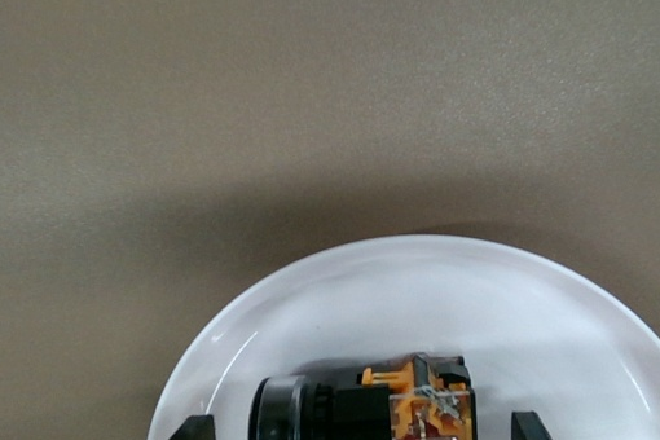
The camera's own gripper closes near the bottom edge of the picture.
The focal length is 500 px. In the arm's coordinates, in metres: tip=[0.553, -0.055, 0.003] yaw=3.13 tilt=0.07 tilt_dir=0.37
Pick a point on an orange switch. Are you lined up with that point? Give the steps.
Orange switch: pixel (368, 434)
Going straight down, the gripper lands at: (363, 422)
Error right in the image ≈ 0.003 m
Error up in the image ≈ 0.005 m (as if seen from straight overhead; perspective puts the point's pixel below the landing spot)
Image right, in the arm's axes = (cos(yaw), sin(yaw)) = (cos(3.13), sin(3.13)) = (-1.000, 0.012)
Image up, in the arm's axes = (-sin(yaw), cos(yaw)) = (-0.012, -1.000)
Move = error right · image right + error up · image up = 0.003 · (-1.000, 0.012) + 0.005 · (-0.012, -1.000) = (-0.003, -0.005) m
Target = tip + move = (0.553, -0.055) + (-0.003, -0.005) = (0.550, -0.060) m
Distance to move = √((-0.003)² + (-0.005)²) = 0.006 m
Lined up (within 0.02 m)? 0.006 < 0.02, so yes
